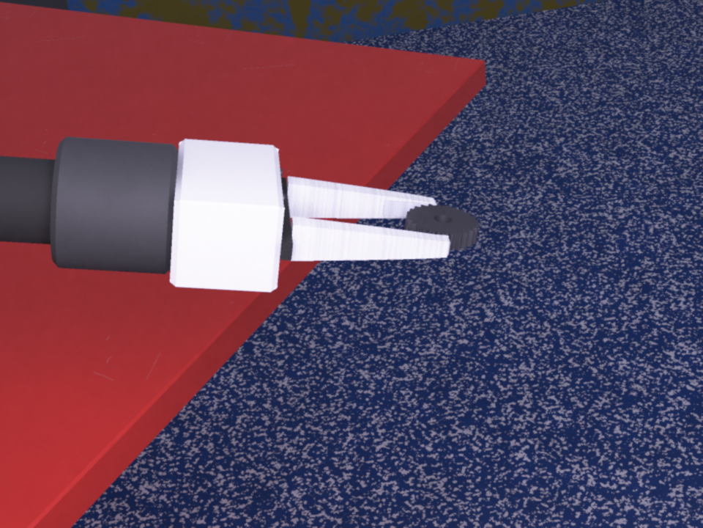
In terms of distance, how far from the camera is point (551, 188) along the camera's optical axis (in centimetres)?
262.8

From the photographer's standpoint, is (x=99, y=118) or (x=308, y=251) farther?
(x=99, y=118)

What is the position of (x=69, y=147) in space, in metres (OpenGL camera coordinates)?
(-0.146, 0.060, -0.678)

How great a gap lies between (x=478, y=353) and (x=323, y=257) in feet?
4.961

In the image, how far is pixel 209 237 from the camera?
2.187 ft

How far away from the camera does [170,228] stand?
0.674m

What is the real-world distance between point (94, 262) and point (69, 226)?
0.086 feet

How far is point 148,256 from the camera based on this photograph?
0.680 m

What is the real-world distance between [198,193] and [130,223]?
0.124 ft

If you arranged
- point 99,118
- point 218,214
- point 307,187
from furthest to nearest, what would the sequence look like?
point 99,118
point 307,187
point 218,214

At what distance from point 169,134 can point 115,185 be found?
61.1 cm

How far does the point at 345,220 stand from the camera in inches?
44.56

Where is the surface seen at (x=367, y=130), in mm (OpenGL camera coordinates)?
(16, 126, -1241)

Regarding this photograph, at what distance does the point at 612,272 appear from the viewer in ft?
7.717

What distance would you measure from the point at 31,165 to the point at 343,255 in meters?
0.169

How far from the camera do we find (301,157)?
1.206 meters

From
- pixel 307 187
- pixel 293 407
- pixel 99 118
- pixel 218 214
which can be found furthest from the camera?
pixel 293 407

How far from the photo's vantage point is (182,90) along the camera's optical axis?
1357 mm

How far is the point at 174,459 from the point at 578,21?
1834mm

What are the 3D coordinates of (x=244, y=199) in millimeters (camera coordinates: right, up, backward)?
(-54, 33, -666)

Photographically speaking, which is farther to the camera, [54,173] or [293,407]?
[293,407]

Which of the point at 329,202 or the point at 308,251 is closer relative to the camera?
the point at 308,251

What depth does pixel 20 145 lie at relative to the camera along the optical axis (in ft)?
4.189
